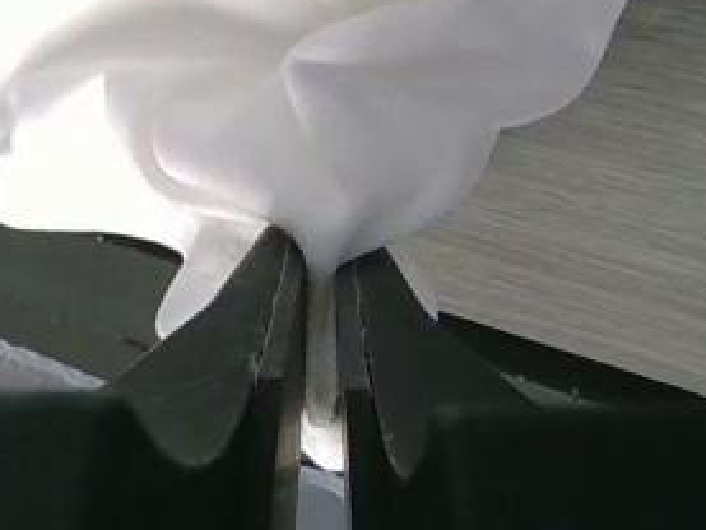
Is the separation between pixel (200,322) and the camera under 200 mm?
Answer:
yes
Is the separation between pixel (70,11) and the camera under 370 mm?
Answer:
yes
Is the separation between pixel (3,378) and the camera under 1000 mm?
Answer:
yes
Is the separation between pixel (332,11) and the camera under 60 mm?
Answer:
no
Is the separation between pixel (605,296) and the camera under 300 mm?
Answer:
yes
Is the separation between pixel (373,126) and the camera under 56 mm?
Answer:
no
